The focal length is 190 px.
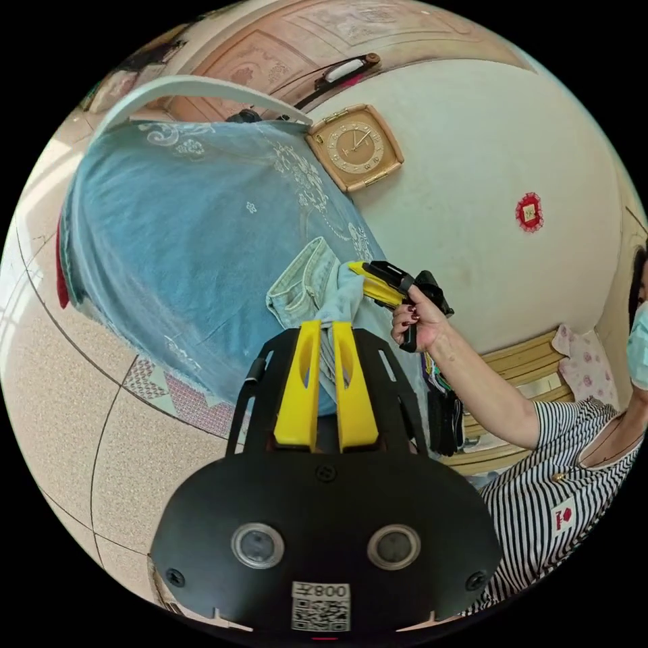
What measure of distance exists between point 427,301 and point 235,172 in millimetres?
371

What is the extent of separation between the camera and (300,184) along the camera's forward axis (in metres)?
0.401

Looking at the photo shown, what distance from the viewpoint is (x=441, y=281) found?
3.410 feet

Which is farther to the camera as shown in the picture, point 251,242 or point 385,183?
point 385,183

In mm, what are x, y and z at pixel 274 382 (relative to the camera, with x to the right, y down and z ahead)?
(-23, 23, 81)

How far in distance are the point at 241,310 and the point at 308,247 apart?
19.8cm

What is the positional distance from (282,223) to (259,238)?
3.16 inches

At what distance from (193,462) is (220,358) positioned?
1.848ft

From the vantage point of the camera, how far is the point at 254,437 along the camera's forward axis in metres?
0.061

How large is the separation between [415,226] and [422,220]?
0.169ft

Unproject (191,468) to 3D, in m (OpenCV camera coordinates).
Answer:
(-0.445, 0.454, 0.424)

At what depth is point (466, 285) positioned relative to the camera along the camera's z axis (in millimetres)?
1014

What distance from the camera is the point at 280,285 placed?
24.8 centimetres

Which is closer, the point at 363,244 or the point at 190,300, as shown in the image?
the point at 190,300

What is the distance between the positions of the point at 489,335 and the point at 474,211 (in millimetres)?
1124

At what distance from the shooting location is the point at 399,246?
0.936 metres

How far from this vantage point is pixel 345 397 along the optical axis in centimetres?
7.7

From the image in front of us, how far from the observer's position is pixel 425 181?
646mm

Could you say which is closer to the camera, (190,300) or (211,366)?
(190,300)

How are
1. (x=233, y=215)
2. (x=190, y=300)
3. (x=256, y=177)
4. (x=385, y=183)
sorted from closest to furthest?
(x=190, y=300) → (x=233, y=215) → (x=256, y=177) → (x=385, y=183)

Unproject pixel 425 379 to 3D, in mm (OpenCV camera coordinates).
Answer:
(617, 304, 1063)

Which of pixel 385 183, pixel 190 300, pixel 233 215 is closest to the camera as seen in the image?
pixel 190 300

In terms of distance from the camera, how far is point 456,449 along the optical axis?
776 mm
